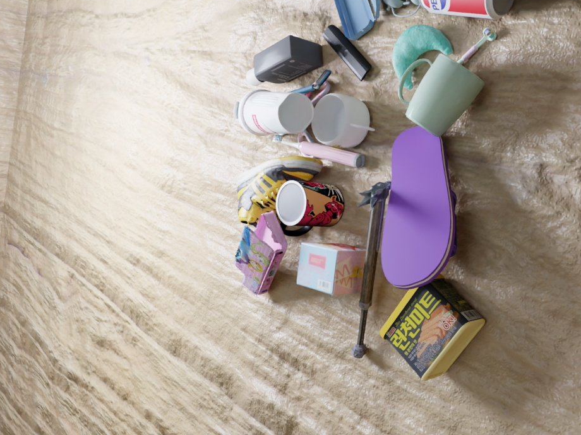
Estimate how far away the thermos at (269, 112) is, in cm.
111.7
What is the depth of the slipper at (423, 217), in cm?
90.6
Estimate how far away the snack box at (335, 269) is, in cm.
102.4
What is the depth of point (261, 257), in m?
1.101
